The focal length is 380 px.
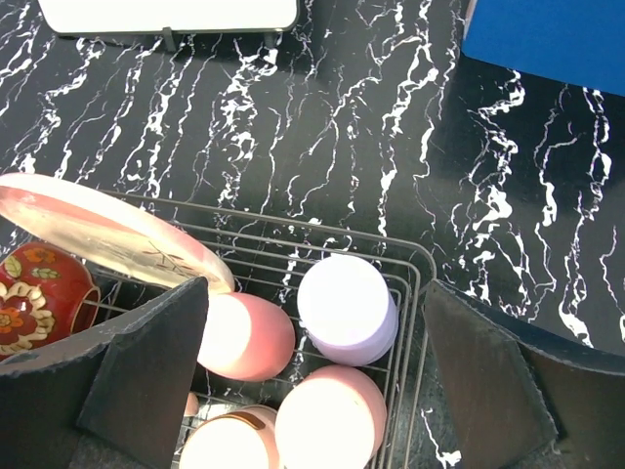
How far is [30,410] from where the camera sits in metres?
0.060

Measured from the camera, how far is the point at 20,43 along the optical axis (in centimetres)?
59.7

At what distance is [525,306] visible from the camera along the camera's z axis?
0.381 metres

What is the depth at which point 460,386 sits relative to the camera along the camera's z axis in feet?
0.366

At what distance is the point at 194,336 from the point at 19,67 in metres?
0.673

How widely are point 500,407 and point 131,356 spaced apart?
87 mm

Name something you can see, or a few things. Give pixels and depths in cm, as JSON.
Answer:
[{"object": "lavender tumbler", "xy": [347, 308], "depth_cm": 24.7}, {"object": "pink tumblers", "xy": [244, 337], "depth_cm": 27.5}]

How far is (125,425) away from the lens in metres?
0.089

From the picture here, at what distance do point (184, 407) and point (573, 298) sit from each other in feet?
1.290

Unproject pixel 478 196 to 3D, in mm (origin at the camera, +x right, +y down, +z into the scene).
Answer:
(180, -47, 425)

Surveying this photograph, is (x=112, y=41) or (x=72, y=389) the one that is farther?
(x=112, y=41)

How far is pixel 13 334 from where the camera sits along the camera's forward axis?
12.32 inches

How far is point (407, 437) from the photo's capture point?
1.154 feet

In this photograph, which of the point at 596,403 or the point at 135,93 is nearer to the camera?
the point at 596,403

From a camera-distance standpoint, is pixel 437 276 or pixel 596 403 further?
pixel 437 276

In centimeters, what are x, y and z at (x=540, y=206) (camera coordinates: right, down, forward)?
(24.4, -3.5, 41.4)

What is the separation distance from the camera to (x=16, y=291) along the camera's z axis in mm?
313

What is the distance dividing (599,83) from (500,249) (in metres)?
0.242
